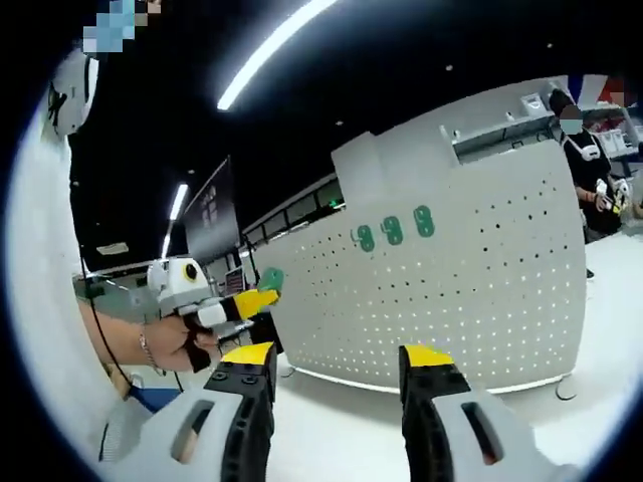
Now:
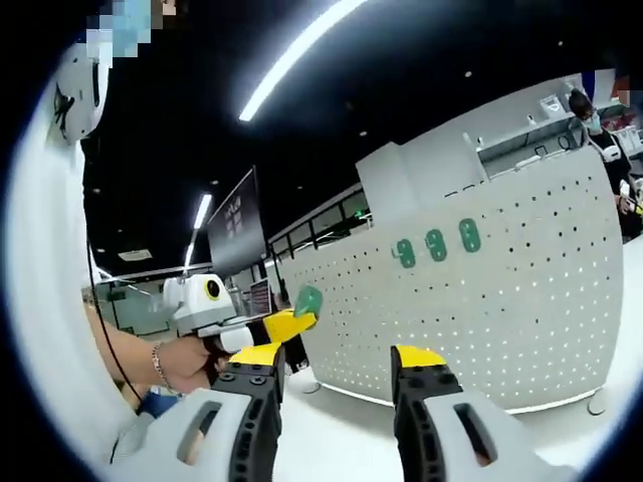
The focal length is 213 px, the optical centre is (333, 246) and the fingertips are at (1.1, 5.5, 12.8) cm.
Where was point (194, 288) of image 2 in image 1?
[174, 271]
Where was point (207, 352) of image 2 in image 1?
[187, 330]
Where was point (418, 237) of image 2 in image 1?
[377, 223]
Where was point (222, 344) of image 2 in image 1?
[200, 320]
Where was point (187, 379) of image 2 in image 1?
[170, 355]
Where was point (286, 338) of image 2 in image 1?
[253, 313]
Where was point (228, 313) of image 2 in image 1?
[205, 294]
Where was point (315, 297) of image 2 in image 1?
[277, 276]
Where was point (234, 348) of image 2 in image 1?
[210, 323]
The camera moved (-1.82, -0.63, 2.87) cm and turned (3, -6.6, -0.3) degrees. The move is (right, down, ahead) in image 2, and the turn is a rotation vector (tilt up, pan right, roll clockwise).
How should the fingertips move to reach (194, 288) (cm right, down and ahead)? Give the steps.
In image 1: (174, 271)
Lens distortion: too large to triangulate
Depth ≈ 20.8 cm
Right of the camera ≈ -16.4 cm
Down from the camera ≈ 4.9 cm
From the fingertips = (right, down, depth) − fingertips = (-16.4, 4.9, 20.8) − (1.1, 5.5, 12.8) = (-17.5, -0.6, 8.0) cm
Between the fingers? no
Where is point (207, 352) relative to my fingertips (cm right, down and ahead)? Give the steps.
In image 1: (187, 330)
Lens distortion: too large to triangulate
Depth ≈ 18.6 cm
Right of the camera ≈ -14.2 cm
Down from the camera ≈ 11.9 cm
From the fingertips = (right, down, depth) − fingertips = (-14.2, 11.9, 18.6) − (1.1, 5.5, 12.8) = (-15.3, 6.4, 5.8) cm
Between the fingers? no
